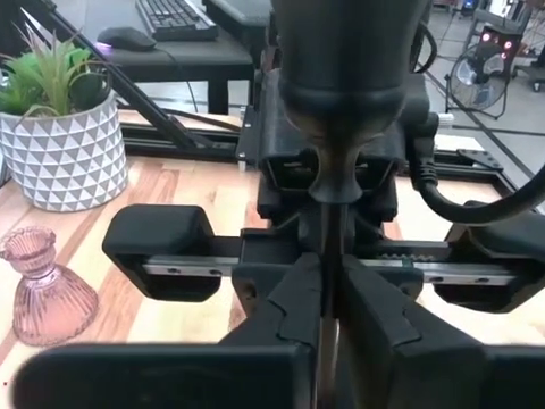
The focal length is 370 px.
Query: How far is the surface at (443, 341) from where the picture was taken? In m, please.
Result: 0.06m.
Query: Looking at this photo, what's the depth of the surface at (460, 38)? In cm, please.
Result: The surface at (460, 38) sits about 456cm away.
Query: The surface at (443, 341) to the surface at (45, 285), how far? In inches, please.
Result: 13in or so.
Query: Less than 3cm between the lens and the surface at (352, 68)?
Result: No.
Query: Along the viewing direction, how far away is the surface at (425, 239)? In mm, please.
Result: That's 475mm.
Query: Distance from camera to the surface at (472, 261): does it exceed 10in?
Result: No.
